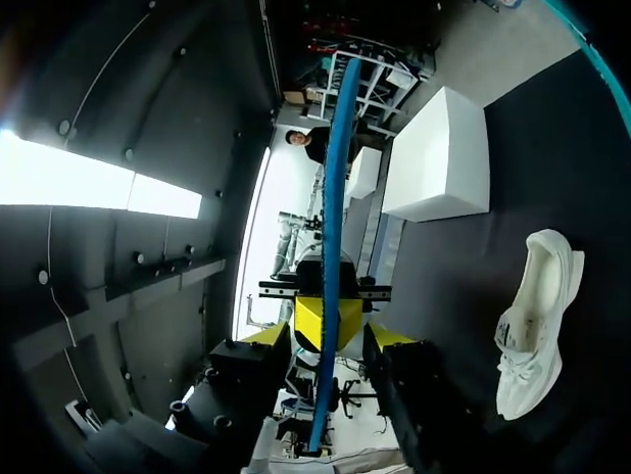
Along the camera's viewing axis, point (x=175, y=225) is 3.06 m out.
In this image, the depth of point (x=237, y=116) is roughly 4.10 m.
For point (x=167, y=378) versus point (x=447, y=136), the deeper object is point (x=167, y=378).
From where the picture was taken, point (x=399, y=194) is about 0.59 m away.
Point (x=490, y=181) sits 0.36 m from the camera.
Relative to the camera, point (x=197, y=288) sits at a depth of 4.30 m.
